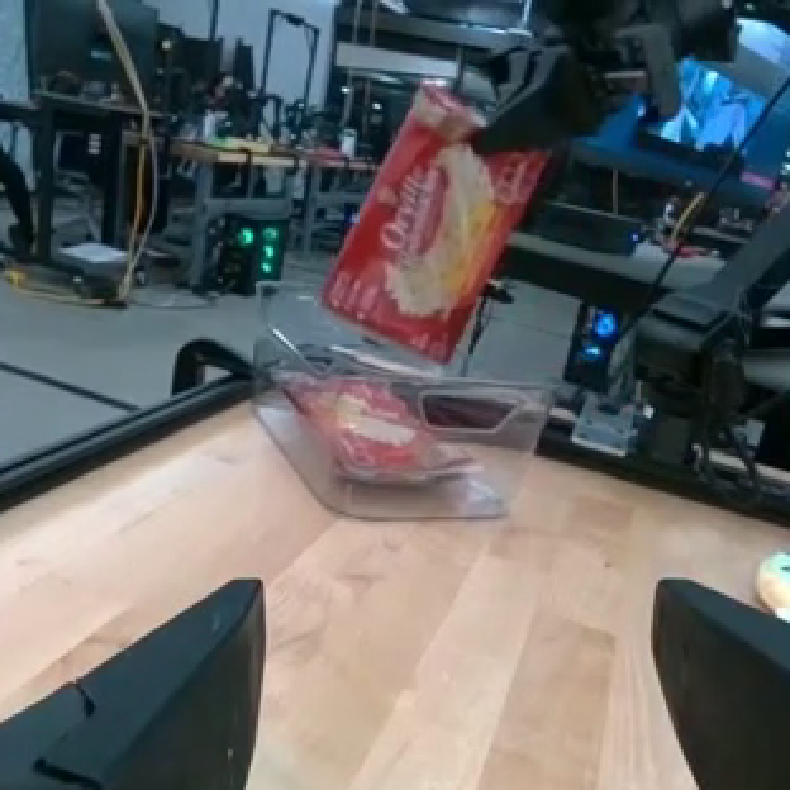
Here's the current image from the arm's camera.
Query: Do you know how wide the red snack bag at pixel (444, 203) is? Reply in plain English.
Result: Somewhere near 0.092 m.
Query: how long is the red snack bag at pixel (444, 203) actually, not in the image
Reply in plain English.
Result: 0.132 m end to end.
